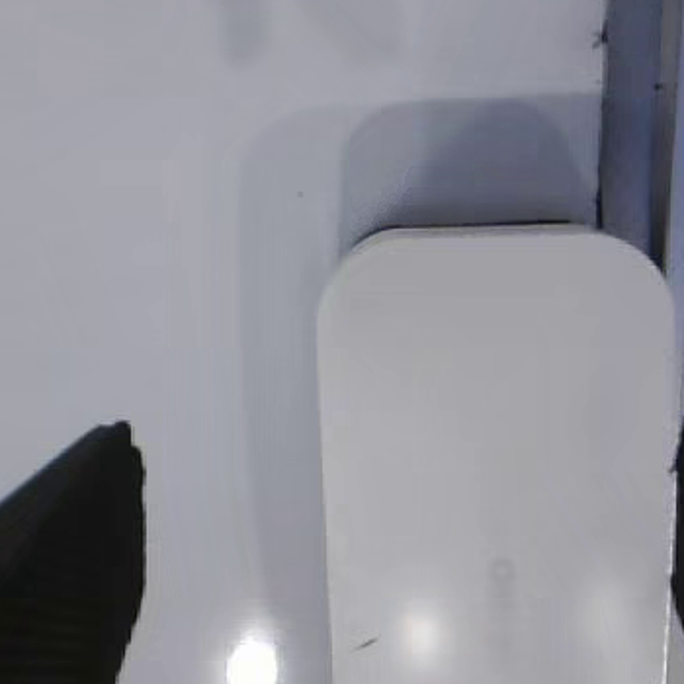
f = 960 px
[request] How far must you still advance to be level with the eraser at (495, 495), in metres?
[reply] 0.043 m
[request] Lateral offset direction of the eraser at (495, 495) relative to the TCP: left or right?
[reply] right
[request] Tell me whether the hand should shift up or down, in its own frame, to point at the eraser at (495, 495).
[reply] down
